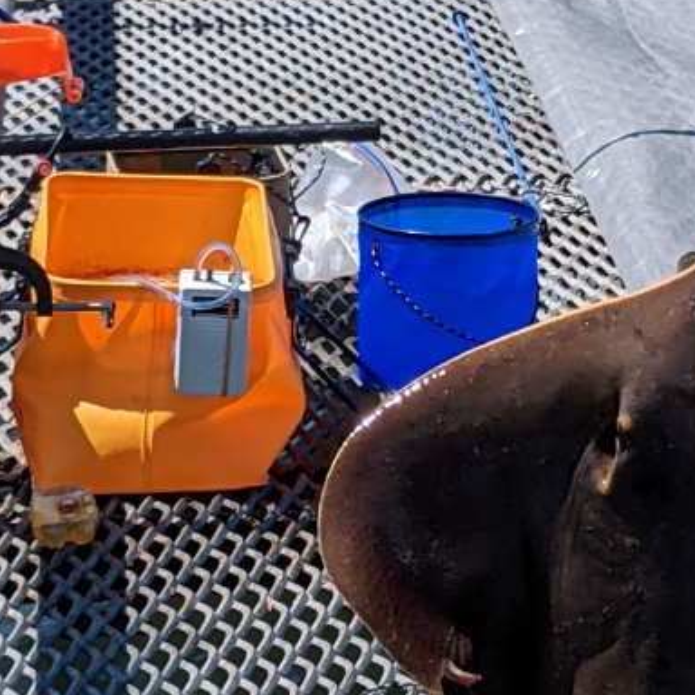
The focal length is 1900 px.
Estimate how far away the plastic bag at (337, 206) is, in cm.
447.3
